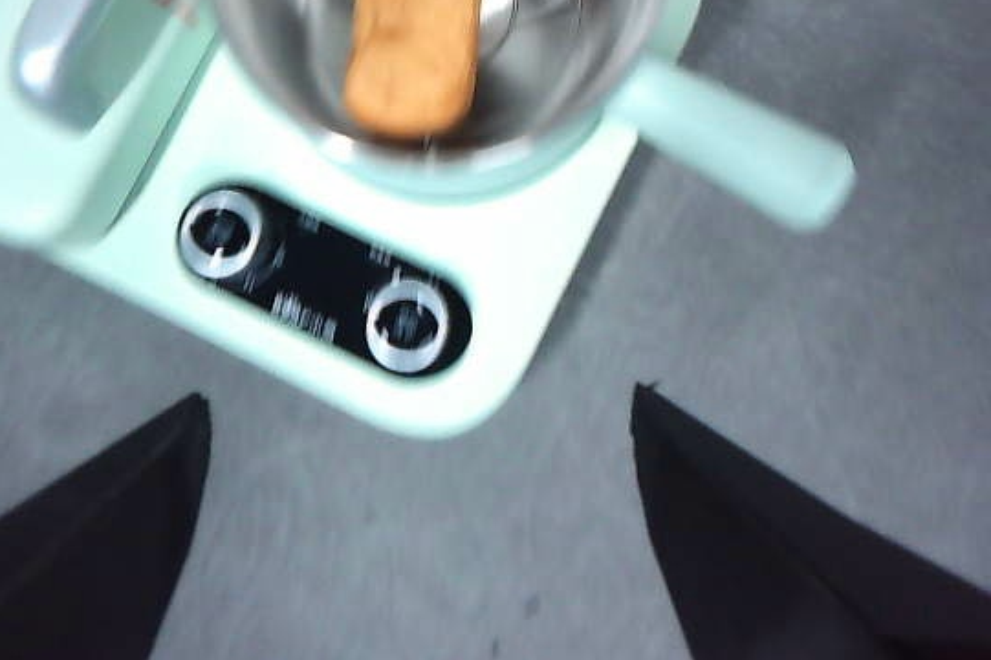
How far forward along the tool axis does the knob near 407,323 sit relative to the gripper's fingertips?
187 millimeters
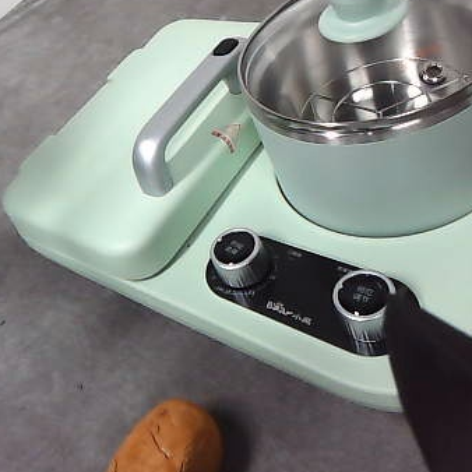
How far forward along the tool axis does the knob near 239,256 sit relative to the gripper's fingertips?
232 millimeters
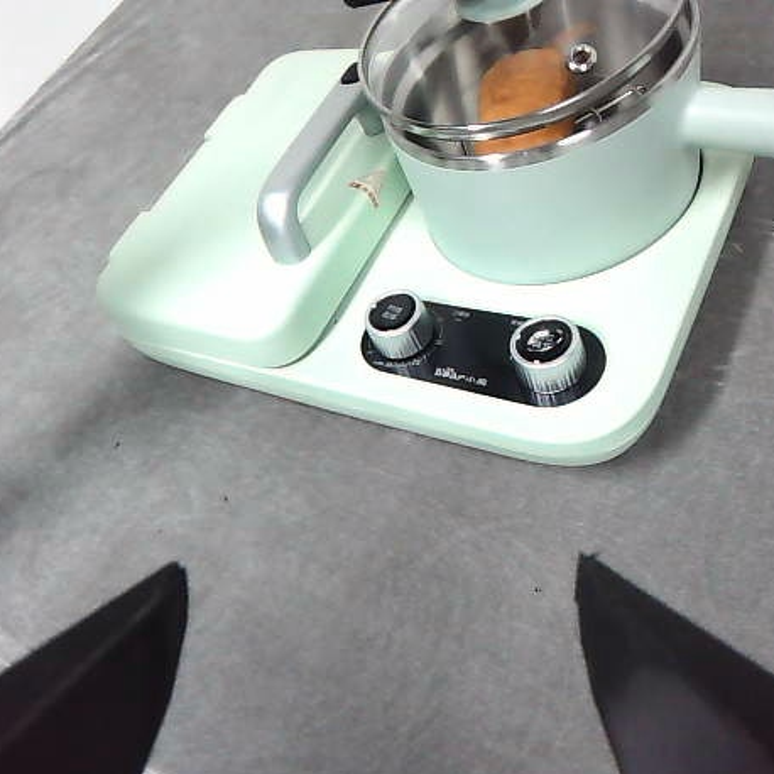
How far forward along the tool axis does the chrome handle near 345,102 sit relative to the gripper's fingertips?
367 millimeters
